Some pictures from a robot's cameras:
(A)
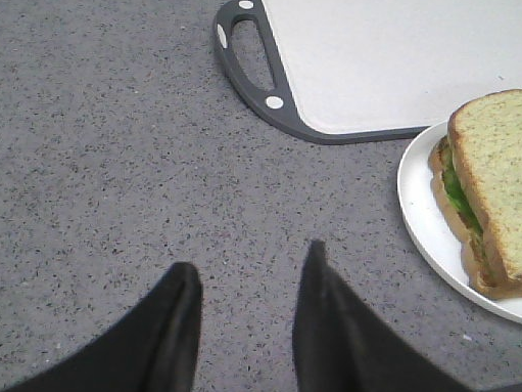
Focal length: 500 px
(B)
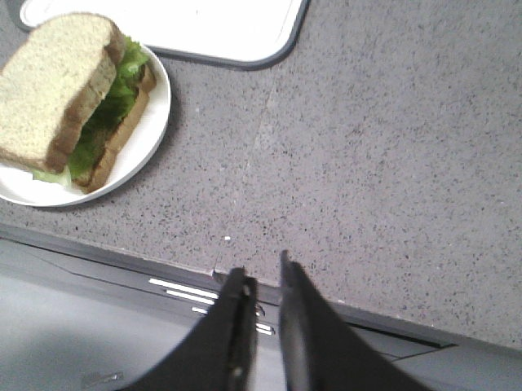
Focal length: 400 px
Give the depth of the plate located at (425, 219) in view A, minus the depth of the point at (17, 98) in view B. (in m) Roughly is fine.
0.05
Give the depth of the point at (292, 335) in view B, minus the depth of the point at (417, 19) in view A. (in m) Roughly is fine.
-0.43
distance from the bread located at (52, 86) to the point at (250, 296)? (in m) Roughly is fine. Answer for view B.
0.28
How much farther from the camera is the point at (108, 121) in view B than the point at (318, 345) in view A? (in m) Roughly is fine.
0.24
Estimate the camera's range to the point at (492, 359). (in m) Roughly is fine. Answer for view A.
0.31
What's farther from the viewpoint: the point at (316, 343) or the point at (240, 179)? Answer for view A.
point at (240, 179)
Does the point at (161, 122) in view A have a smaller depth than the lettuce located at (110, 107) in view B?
no
